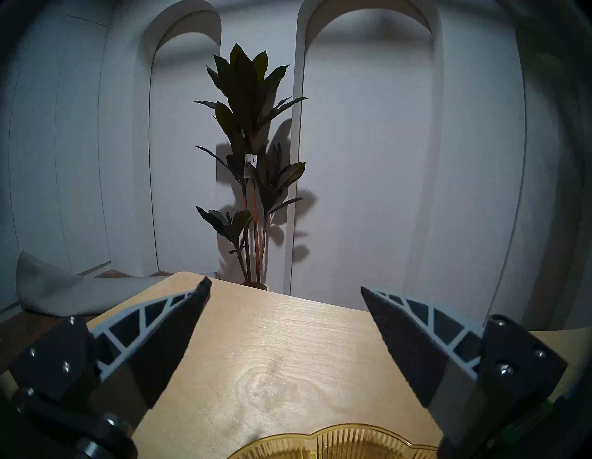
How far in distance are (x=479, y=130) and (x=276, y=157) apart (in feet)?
3.545

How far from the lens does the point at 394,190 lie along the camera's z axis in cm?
134.5

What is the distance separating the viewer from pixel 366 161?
1.354 meters

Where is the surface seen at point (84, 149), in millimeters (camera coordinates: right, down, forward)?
(-1681, -637, 1539)

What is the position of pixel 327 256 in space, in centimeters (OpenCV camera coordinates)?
(25.8, 20.0, 155.7)

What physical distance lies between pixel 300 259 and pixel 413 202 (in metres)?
0.840

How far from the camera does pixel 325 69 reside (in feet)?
4.254

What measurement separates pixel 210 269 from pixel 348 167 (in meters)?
1.356

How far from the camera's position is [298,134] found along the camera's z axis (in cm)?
138.9

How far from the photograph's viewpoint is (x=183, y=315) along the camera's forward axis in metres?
0.086

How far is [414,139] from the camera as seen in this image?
4.092ft

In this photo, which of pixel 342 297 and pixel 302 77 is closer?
pixel 302 77

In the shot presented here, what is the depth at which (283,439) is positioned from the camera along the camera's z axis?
0.464 feet

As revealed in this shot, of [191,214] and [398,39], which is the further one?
[191,214]

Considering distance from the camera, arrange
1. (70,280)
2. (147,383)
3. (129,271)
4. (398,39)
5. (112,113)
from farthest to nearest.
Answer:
(129,271)
(112,113)
(70,280)
(398,39)
(147,383)

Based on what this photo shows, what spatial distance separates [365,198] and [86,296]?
1966mm

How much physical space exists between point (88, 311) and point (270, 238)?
132.6cm

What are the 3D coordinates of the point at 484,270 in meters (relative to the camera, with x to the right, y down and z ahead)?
(1.100, 0.240, 1.117)

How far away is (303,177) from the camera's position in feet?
4.867

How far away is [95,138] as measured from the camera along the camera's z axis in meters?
1.614

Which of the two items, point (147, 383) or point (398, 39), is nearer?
point (147, 383)

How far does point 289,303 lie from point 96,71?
2408 mm

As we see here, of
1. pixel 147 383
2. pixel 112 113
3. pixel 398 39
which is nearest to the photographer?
pixel 147 383
